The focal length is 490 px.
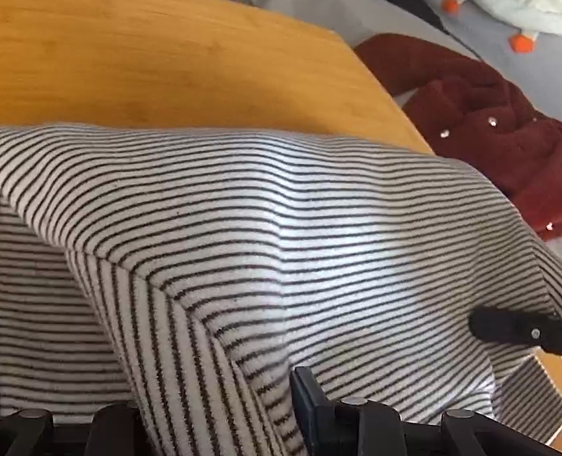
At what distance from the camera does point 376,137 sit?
408 mm

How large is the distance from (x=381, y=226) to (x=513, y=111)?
86.9 centimetres

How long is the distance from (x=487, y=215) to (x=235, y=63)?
0.222m

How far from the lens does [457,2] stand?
146.9cm

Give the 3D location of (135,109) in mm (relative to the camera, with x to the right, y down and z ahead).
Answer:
(-83, -70, 268)

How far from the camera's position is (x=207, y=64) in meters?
0.344

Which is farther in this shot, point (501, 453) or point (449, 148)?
point (449, 148)

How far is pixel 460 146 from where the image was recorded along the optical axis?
0.783 meters

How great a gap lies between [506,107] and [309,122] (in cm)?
70.9

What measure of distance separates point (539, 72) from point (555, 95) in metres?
0.087

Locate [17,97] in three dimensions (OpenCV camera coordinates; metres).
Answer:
(-0.139, -0.073, 0.228)

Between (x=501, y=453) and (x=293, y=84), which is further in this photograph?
(x=293, y=84)

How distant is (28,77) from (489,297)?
273mm

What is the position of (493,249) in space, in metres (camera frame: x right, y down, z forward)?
(0.112, 0.010, 0.240)

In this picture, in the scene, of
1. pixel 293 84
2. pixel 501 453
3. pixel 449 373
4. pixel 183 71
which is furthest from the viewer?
pixel 293 84

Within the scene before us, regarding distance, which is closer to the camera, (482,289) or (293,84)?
(482,289)

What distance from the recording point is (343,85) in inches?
17.65

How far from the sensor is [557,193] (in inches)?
27.71

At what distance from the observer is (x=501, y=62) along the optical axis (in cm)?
138.0

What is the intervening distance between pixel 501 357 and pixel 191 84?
25.0 centimetres

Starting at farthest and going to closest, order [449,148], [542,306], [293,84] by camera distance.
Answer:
1. [449,148]
2. [293,84]
3. [542,306]

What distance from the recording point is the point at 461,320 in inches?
8.25

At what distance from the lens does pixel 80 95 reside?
0.831 ft
